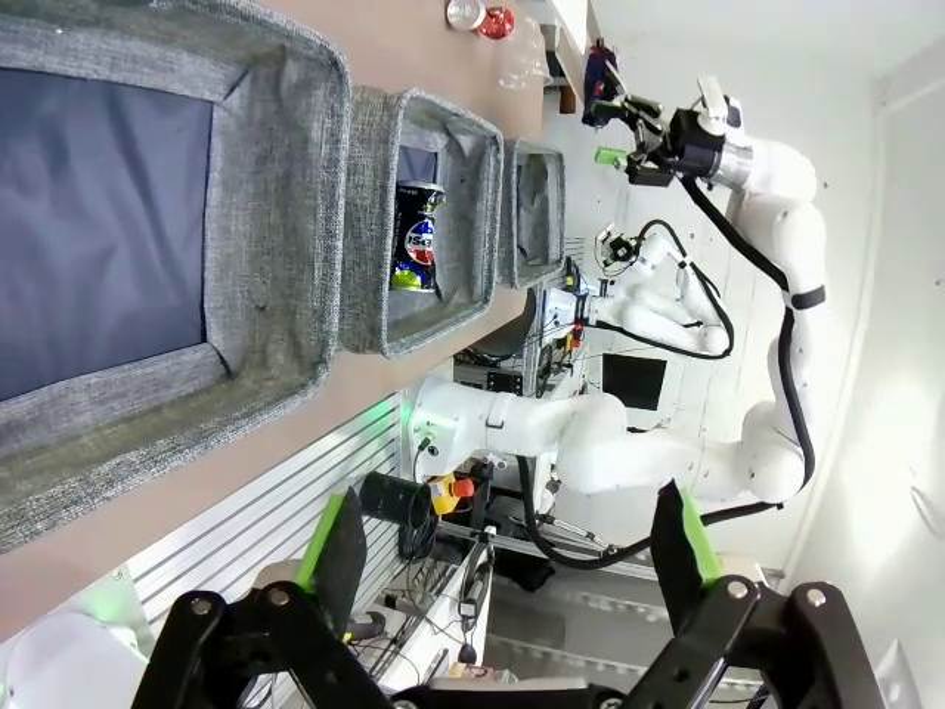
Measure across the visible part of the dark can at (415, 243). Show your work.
Actual size ≈ 10.9 cm
Edges: (413, 289), (420, 182)
Apparent size = √((420 - 413)² + (289 - 182)²) = 107 px
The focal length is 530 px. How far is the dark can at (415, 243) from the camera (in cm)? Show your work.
Distance = focal length × actual size / apparent size = 530 × 10.9 / 107 = 54.0 cm
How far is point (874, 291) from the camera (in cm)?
277.3
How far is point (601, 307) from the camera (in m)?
2.173
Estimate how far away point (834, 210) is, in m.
2.847
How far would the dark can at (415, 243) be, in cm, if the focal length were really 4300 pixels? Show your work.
Distance = focal length × actual size / apparent size = 4300 × 10.9 / 107 = 438.0 cm
